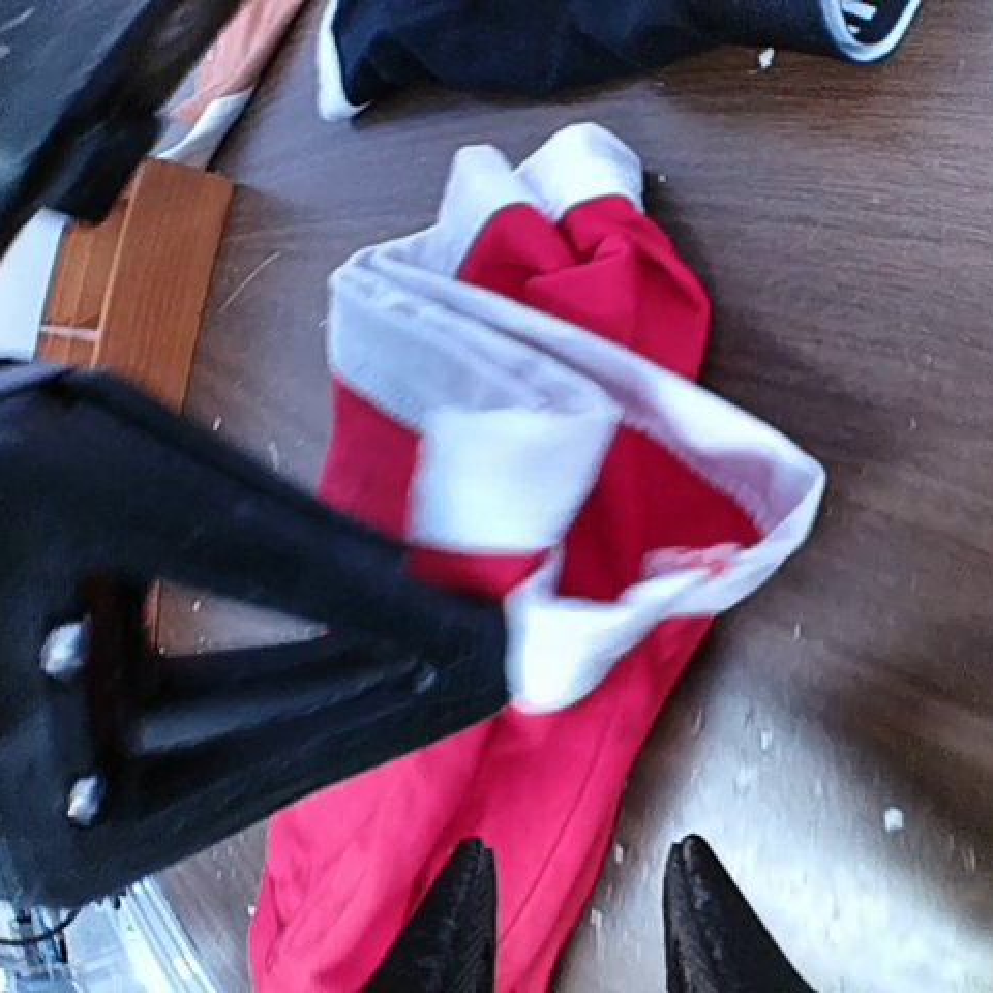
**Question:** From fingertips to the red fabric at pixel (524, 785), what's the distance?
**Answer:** The fingertips are 3.1 centimeters from the red fabric at pixel (524, 785).

